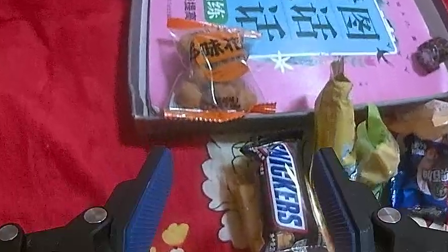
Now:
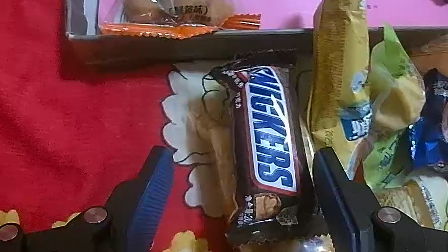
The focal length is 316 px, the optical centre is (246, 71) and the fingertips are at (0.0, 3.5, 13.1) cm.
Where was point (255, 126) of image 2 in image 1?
[274, 186]
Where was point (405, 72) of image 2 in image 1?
[385, 139]
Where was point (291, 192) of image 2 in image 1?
[301, 230]
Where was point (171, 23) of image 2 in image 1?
[212, 110]
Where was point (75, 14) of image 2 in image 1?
[136, 98]
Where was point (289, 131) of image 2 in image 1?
[299, 188]
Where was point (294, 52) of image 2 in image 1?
[300, 130]
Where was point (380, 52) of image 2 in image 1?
[363, 128]
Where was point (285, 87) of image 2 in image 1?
[294, 157]
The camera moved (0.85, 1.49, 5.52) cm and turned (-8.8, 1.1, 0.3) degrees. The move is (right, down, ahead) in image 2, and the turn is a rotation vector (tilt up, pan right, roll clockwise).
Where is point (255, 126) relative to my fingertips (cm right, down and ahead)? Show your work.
Match in image 1: (274, 186)
Lens distortion: too large to triangulate
Depth ≈ 12.0 cm
Right of the camera = (x - centre x) × depth / focal length = (255 - 246) × 12.0 / 316 = 0.3 cm
Down from the camera = (y - centre y) × depth / focal length = (126 - 71) × 12.0 / 316 = 2.1 cm
Offset = (right, down, depth) - fingertips = (0.3, 2.1, 12.0) - (0.0, 3.5, 13.1) = (0.3, -1.4, -1.1) cm
Between the fingers? maybe
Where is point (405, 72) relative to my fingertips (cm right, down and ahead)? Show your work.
Match in image 1: (385, 139)
Lens distortion: large, but it mostly cancels out here
Without the rotation = (385, 139) rotated by (8.8, -1.1, -0.3) degrees = (375, 88)
Parallax in x = 375 - 405 = -30 px
Pixels from centre = 375 - 246 = 129 px
Depth = (focal length × move right - pixels from centre × move ahead) / parallax = (316 × 0.85 - 129 × 5.52) / (-30) = (268.6 - 712.08) / (-30) = -443.48 / (-30) = 14.8 cm
Right of the camera ≈ 8.2 cm
Down from the camera ≈ 0.0 cm
Offset = (right, down, depth) - fingertips = (8.2, 0.0, 14.8) - (0.0, 3.5, 13.1) = (8.2, -3.5, 1.7) cm
Between the fingers? no
